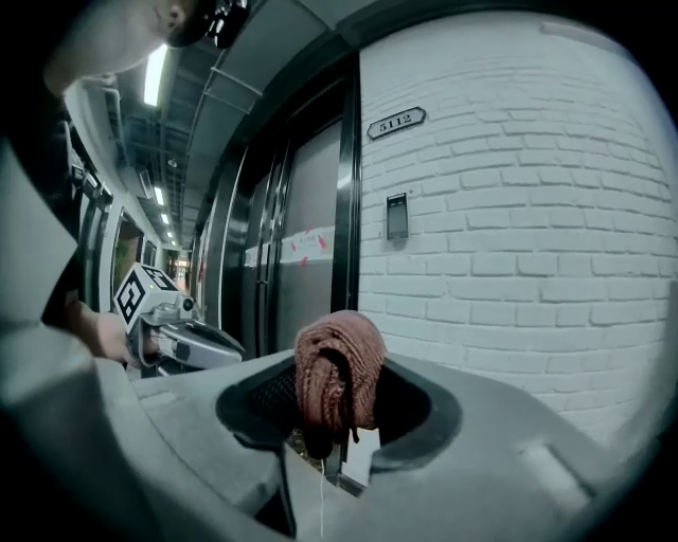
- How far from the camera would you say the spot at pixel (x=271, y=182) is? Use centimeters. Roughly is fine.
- 139 centimeters
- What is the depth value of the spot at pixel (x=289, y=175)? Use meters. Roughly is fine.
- 1.32 meters
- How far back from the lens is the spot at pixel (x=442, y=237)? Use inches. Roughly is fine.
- 16 inches
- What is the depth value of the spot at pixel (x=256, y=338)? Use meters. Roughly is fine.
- 1.32 meters
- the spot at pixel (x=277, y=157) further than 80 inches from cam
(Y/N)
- N
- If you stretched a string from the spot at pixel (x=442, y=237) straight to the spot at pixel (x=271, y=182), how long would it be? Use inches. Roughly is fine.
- 62 inches
